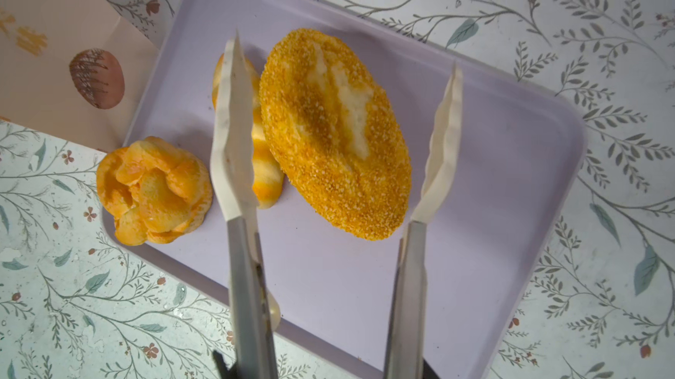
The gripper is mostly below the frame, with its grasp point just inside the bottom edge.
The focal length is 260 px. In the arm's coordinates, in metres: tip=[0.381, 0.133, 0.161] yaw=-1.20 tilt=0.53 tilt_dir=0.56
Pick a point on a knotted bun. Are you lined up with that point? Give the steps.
Knotted bun: at (154, 190)
Where the gripper would land: (346, 290)
Gap right in the picture ≈ -0.149 m
Gap up in the picture ≈ 0.080 m
Picture right, in the arm's axes = (cos(yaw), sin(yaw)) = (cos(-1.20), sin(-1.20)) = (0.362, -0.932)
Picture up, in the arm's axes = (-sin(yaw), cos(yaw)) = (0.932, 0.362)
Move = gap right · picture right + gap up · picture up = -0.149 · (0.362, -0.932) + 0.080 · (0.932, 0.362) = (0.021, 0.168) m
Target = tip + move = (0.381, 0.133) + (0.021, 0.168) = (0.402, 0.301) m
Distance to move = √(0.021² + 0.168²) = 0.169 m
Lined up (within 0.02 m)? 0.169 ≥ 0.02, so no
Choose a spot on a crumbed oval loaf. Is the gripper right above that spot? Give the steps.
Crumbed oval loaf: at (333, 135)
Where the gripper would land: (346, 290)
Gap right in the picture ≈ -0.005 m
Gap up in the picture ≈ 0.108 m
Picture right, in the arm's axes = (cos(yaw), sin(yaw)) = (cos(-1.20), sin(-1.20)) = (0.362, -0.932)
Picture up, in the arm's axes = (-sin(yaw), cos(yaw)) = (0.932, 0.362)
Move = gap right · picture right + gap up · picture up = -0.005 · (0.362, -0.932) + 0.108 · (0.932, 0.362) = (0.099, 0.044) m
Target = tip + move = (0.381, 0.133) + (0.099, 0.044) = (0.480, 0.177) m
Distance to move = √(0.099² + 0.044²) = 0.108 m
Lined up (within 0.02 m)? 0.108 ≥ 0.02, so no
